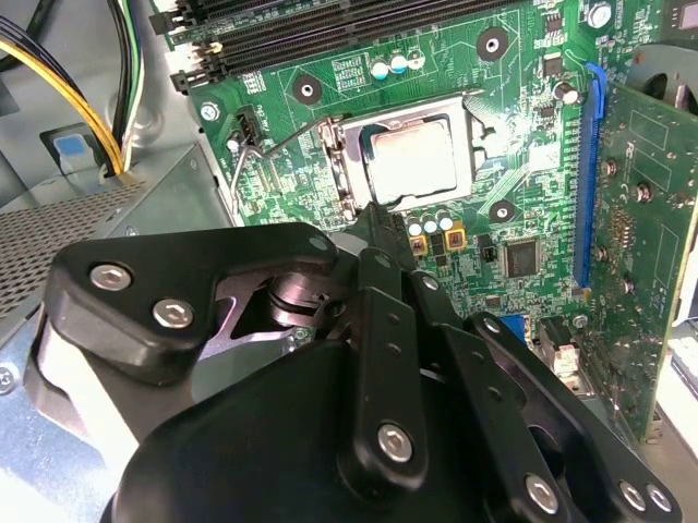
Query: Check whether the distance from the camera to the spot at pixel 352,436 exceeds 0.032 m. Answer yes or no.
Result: Yes
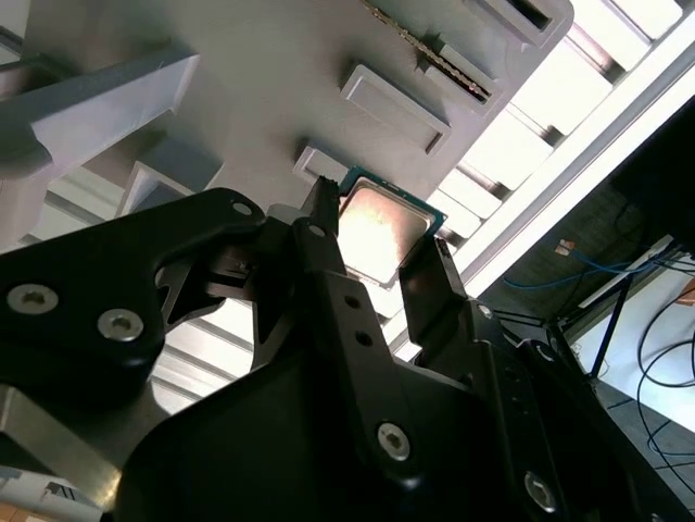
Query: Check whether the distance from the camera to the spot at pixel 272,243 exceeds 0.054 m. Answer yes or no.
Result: Yes
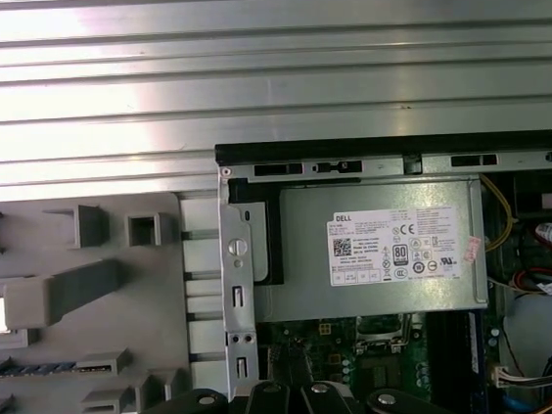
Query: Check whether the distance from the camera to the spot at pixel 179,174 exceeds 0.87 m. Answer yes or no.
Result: No
